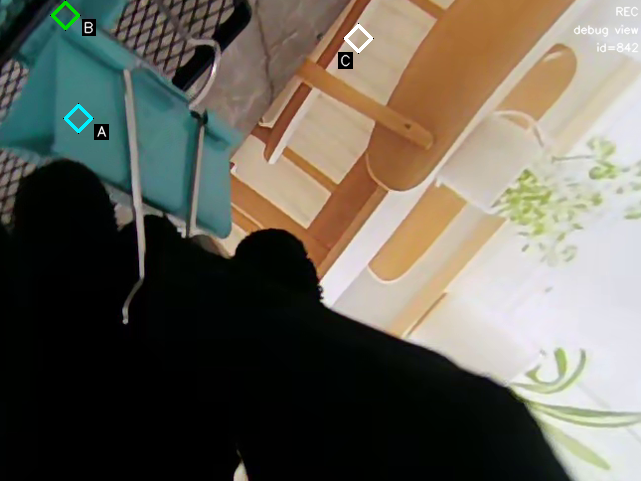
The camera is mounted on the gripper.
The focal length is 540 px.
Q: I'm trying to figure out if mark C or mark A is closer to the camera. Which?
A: mark A
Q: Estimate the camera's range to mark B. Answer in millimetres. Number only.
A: 113
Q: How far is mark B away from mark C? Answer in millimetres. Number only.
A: 282
